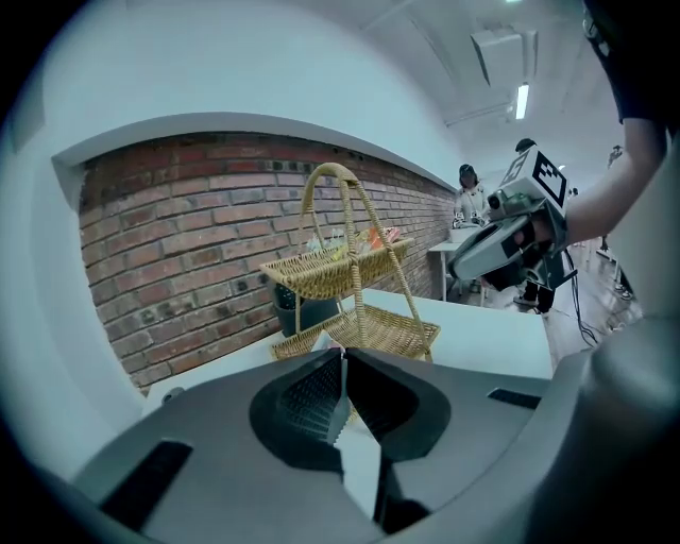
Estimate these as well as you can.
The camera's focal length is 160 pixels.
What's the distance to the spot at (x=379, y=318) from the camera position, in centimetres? 36.9 centimetres
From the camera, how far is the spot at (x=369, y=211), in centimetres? 17.9 centimetres
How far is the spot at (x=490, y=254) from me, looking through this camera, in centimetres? 13.1 centimetres
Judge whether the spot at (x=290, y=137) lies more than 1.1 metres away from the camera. No
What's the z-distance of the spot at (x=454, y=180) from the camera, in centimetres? 182.1 centimetres
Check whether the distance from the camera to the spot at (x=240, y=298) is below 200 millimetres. No
